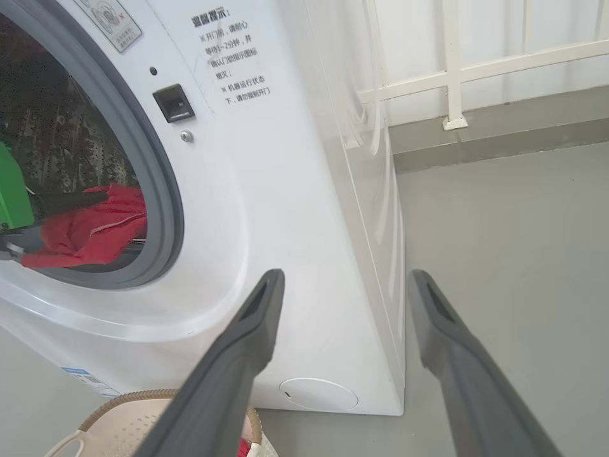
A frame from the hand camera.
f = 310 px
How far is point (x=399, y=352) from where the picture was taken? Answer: 390 mm.
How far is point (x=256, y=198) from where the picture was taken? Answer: 221 mm.
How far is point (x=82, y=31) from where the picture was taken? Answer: 200 mm.
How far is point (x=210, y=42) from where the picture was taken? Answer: 165 mm.
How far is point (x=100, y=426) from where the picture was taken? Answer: 448 mm.
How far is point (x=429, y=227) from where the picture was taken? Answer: 704 mm.
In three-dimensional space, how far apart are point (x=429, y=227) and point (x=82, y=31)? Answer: 674 mm.
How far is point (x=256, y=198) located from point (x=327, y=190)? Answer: 51 mm.
